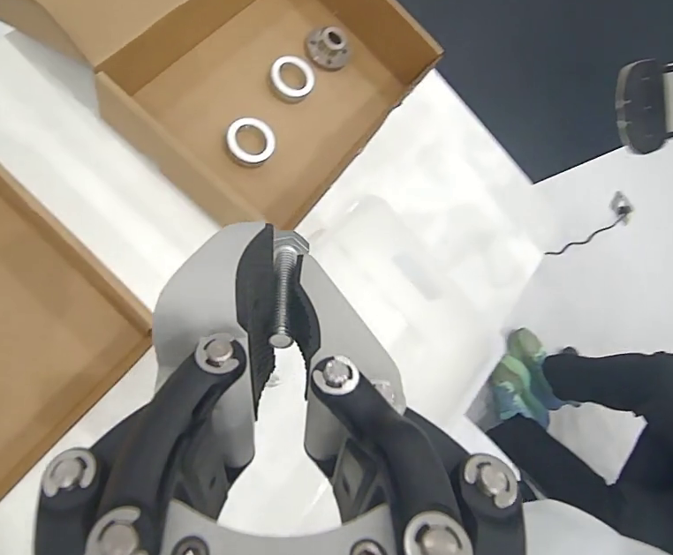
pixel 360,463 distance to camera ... 85 millimetres.
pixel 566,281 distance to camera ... 1703 millimetres.
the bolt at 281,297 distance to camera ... 124 millimetres.
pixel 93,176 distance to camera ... 363 millimetres.
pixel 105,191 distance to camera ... 367 millimetres.
